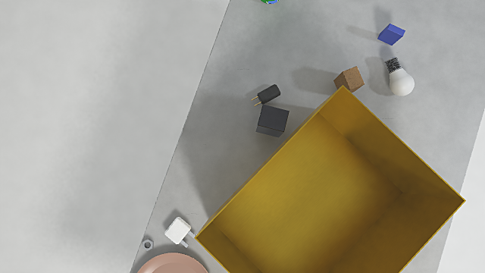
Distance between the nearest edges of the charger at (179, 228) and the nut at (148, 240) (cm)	2.9
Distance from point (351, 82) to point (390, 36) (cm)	13.6
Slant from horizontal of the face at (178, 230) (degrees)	0
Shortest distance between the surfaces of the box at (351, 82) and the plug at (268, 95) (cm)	11.0
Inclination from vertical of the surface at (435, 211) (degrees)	0
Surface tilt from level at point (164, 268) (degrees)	2
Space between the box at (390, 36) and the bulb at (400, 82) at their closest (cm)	3.0
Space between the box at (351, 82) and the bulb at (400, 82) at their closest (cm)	6.5
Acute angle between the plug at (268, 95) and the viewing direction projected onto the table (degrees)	64
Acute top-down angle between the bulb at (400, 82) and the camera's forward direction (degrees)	18
